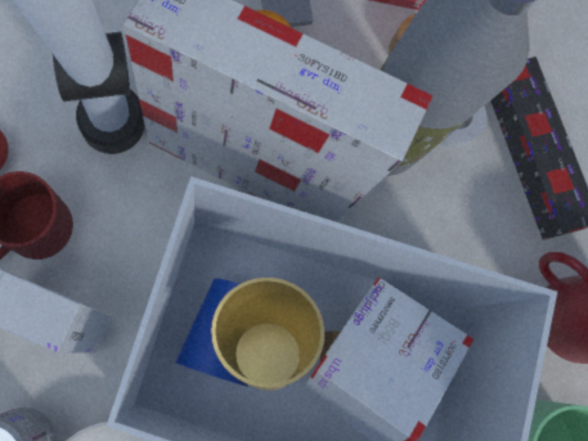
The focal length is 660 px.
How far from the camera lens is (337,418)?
0.67 meters

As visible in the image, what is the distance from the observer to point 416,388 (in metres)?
0.56

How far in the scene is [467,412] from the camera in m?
0.62

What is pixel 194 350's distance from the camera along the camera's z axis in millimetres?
598

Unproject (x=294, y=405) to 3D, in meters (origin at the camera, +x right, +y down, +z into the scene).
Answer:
(-0.002, 0.183, 0.663)

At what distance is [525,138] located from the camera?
716 mm

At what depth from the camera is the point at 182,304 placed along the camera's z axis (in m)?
0.67

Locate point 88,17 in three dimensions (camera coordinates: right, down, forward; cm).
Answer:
(-12.7, -12.5, 39.1)

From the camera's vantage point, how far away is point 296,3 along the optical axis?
74.2 cm

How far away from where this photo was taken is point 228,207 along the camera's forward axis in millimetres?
570

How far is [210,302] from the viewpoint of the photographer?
0.62 meters
